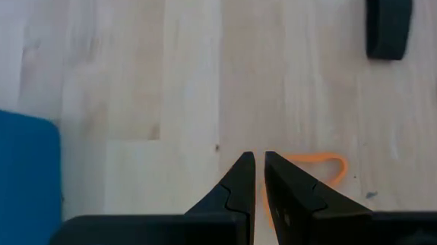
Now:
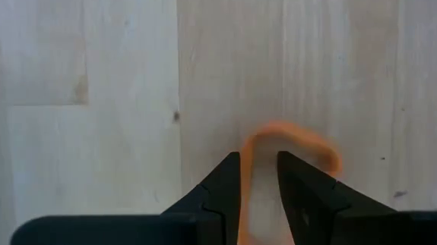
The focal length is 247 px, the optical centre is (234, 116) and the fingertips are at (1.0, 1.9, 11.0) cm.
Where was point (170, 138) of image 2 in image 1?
[212, 162]
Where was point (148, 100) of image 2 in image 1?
[199, 137]
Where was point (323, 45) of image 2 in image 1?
[310, 104]
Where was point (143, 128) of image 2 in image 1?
[194, 156]
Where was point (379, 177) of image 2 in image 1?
[353, 188]
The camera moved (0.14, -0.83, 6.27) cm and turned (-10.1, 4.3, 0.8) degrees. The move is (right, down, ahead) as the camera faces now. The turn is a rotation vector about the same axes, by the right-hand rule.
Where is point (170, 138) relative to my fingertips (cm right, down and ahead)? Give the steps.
Same point in image 1: (212, 162)
Lens distortion: small
Without the rotation = (212, 162) rotated by (10.1, -4.3, -0.8) degrees = (194, 119)
Parallax in x = 194 - 170 = 24 px
Pixels from centre = 194 - 234 = -40 px
Depth = (focal length × move right - pixels from centre × move ahead) / parallax = (247 × 0.14 - (-40) × 6.27) / 24 = (34.58 - (-250.8)) / 24 = 285.38 / 24 = 11.9 cm
Right of the camera = (x - centre x) × depth / focal length = (170 - 234) × 11.9 / 247 = -3.1 cm
Down from the camera = (y - centre y) × depth / focal length = (138 - 116) × 11.9 / 247 = 1.1 cm
Offset = (right, down, depth) - fingertips = (-3.1, 1.1, 11.9) - (1.0, 1.9, 11.0) = (-4.1, -0.8, 0.9) cm
Between the fingers? maybe
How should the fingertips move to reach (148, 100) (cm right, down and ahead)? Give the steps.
Same point in image 1: (199, 137)
Lens distortion: small
Without the rotation = (199, 137) rotated by (10.1, -4.3, -0.8) degrees = (180, 94)
Parallax in x = 180 - 148 = 32 px
Pixels from centre = 180 - 234 = -54 px
Depth = (focal length × move right - pixels from centre × move ahead) / parallax = (247 × 0.14 - (-54) × 6.27) / 32 = (34.58 - (-338.58)) / 32 = 373.16 / 32 = 11.7 cm
Right of the camera = (x - centre x) × depth / focal length = (148 - 234) × 11.7 / 247 = -4.1 cm
Down from the camera = (y - centre y) × depth / focal length = (100 - 116) × 11.7 / 247 = -0.8 cm
Offset = (right, down, depth) - fingertips = (-4.1, -0.8, 11.7) - (1.0, 1.9, 11.0) = (-5.1, -2.7, 0.7) cm
Between the fingers? no
